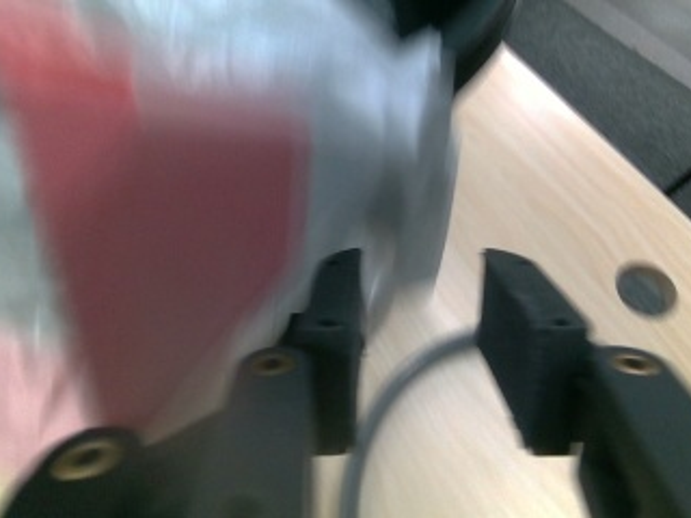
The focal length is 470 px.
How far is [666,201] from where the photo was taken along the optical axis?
40.1cm

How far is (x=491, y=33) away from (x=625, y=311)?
31.3 cm

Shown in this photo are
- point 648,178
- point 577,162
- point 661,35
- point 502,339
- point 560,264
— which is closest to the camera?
point 502,339

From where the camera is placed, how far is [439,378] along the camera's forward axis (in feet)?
1.118

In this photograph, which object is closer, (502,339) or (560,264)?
(502,339)

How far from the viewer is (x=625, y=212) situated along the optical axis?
1.305 ft

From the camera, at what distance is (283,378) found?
6.4 centimetres

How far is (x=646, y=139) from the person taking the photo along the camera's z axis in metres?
1.256

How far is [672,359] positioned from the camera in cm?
33.6

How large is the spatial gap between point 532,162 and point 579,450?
0.400m

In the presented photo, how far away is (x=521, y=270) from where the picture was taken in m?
0.092

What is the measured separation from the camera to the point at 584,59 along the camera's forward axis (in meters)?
1.418

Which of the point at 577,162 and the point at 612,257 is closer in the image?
the point at 612,257

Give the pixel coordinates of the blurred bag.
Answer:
(173, 195)

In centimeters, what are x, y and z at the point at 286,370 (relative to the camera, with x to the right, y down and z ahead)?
(-0.8, 1.6, 6.6)

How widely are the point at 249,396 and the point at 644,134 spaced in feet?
5.009

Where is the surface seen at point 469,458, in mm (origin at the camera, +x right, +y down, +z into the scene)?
(85, 137, 315)

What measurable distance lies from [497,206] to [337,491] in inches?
10.36
